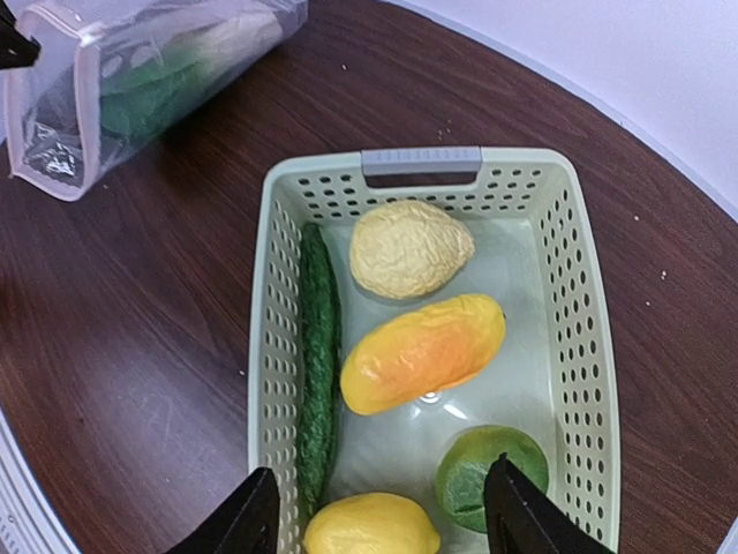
If the dark green cucumber tows the orange-yellow mango behind it, which way is the pair heading in the image, left or right?
left

After a left-right mirror of this image, would the part of the bag at pixel (85, 135) sit in the left or right half?
right

To drag the dark green cucumber away from the orange-yellow mango, should I pull it rightward in the picture?
no

